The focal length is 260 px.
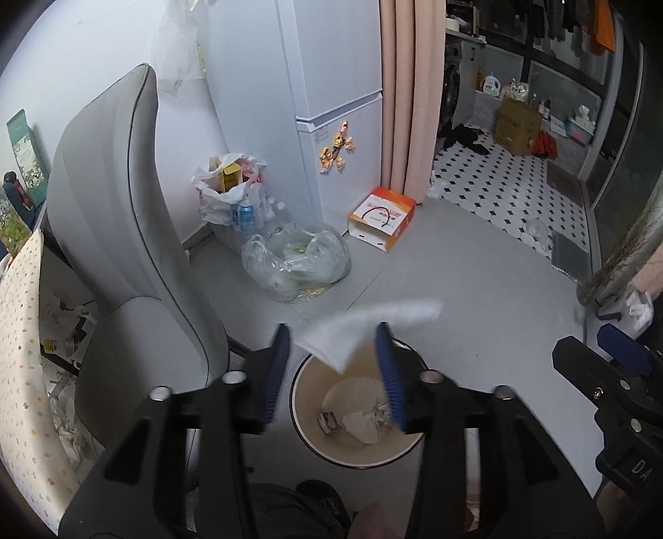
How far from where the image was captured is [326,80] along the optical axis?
0.591 metres

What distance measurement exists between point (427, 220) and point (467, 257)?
0.271 meters

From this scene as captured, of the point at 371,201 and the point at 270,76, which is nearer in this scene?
the point at 270,76

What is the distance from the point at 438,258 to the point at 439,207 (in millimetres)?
350

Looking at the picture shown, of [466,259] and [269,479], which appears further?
[466,259]

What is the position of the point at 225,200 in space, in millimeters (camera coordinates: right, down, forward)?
(-359, -219, 797)

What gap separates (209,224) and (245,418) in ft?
4.090

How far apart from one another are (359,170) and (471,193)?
77.3 cm

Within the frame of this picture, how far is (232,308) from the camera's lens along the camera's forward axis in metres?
0.954

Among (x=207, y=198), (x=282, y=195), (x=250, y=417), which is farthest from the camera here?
(x=282, y=195)

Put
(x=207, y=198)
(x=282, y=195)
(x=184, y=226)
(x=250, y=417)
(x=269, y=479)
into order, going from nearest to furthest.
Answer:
1. (x=250, y=417)
2. (x=269, y=479)
3. (x=207, y=198)
4. (x=282, y=195)
5. (x=184, y=226)

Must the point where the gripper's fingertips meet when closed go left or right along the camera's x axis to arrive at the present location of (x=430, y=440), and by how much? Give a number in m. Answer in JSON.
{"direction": "right", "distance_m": 0.026}

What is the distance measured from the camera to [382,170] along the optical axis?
1.140 meters

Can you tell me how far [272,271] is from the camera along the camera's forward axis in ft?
2.734

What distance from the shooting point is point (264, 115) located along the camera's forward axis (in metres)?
0.713

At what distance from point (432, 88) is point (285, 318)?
102.0cm

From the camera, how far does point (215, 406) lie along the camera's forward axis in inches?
2.56

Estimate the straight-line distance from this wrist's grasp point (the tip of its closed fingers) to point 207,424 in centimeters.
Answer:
8.2

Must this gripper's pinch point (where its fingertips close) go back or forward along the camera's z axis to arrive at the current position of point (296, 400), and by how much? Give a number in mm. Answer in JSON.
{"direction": "forward", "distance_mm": 250}

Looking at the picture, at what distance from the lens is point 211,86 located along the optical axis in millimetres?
731

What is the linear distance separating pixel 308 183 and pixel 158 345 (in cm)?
67.2

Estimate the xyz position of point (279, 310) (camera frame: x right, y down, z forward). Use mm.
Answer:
(-193, 169, 938)

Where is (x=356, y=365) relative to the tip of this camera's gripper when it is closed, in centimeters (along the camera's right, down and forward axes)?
(5.5, 18.5, 39.7)

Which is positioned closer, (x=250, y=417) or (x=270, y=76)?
(x=250, y=417)

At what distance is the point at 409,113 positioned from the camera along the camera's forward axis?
844mm

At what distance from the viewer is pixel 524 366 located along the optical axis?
690 millimetres

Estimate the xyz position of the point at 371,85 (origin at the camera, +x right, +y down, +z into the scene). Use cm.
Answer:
(14.8, -66.2, 76.0)
